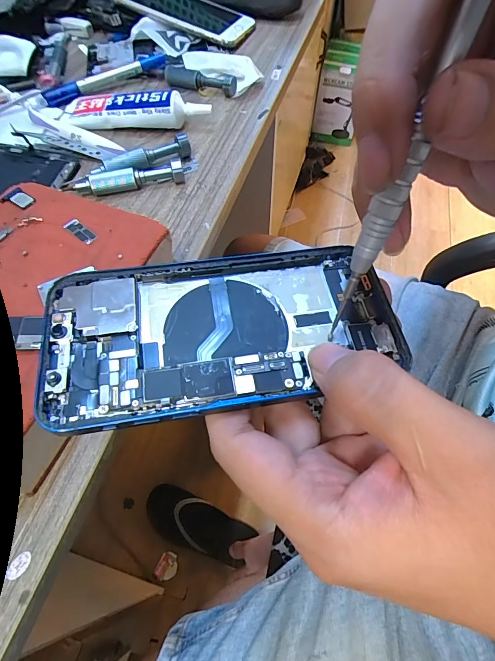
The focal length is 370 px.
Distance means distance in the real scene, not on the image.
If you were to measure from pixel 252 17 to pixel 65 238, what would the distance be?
40.9 cm

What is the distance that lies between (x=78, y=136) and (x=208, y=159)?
0.114 metres

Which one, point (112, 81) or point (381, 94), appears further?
point (112, 81)

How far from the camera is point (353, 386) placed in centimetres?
11.4

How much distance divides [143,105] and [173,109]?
2.8 cm

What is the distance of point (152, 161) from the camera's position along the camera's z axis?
0.311m

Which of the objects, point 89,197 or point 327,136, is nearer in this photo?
point 89,197

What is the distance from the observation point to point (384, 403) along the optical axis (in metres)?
0.111

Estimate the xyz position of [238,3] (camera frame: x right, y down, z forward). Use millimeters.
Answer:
(-11, -397, 447)

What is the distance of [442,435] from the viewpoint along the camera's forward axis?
106 millimetres

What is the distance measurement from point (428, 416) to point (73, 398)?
12.4 centimetres

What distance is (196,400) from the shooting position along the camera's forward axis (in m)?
0.139

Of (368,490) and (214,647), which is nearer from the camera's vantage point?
(368,490)

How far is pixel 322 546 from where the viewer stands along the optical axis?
0.113 metres

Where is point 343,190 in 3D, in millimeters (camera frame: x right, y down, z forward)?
(360, -524, 1374)

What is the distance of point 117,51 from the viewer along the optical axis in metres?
0.411

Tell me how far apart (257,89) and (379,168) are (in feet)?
1.066

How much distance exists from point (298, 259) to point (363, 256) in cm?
4.7

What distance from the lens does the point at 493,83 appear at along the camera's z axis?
0.311 feet

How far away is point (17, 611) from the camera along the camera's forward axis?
0.527 feet

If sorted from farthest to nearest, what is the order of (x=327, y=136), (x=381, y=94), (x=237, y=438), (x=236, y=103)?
(x=327, y=136) > (x=236, y=103) > (x=237, y=438) > (x=381, y=94)

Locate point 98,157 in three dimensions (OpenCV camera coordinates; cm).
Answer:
(-12.9, -15.0, 31.8)

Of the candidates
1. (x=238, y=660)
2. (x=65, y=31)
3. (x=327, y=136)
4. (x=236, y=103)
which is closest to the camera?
(x=238, y=660)
